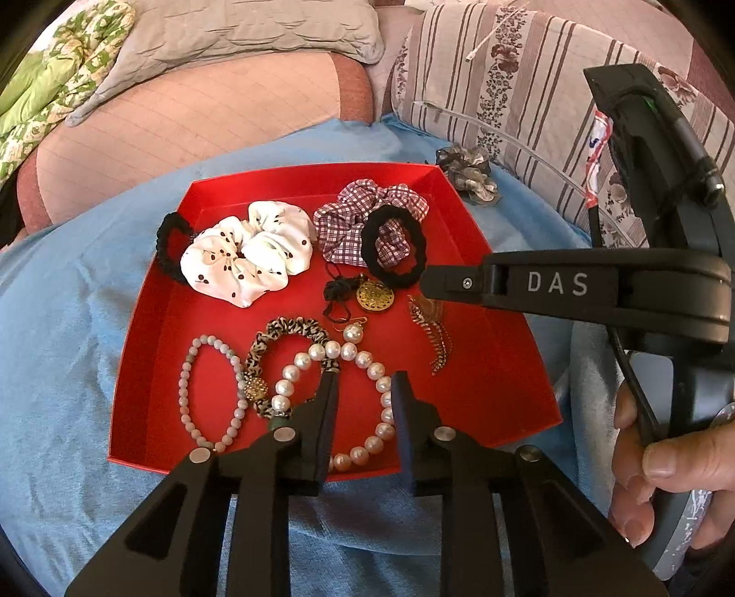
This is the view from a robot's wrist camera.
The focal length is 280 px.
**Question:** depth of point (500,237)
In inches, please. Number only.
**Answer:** 11.4

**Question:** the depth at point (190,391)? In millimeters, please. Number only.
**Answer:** 138

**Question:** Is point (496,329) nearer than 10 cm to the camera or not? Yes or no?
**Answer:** no

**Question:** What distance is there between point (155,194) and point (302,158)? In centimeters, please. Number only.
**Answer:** 22.5

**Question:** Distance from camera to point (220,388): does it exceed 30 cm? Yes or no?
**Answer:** no

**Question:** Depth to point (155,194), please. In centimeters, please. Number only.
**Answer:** 29.0

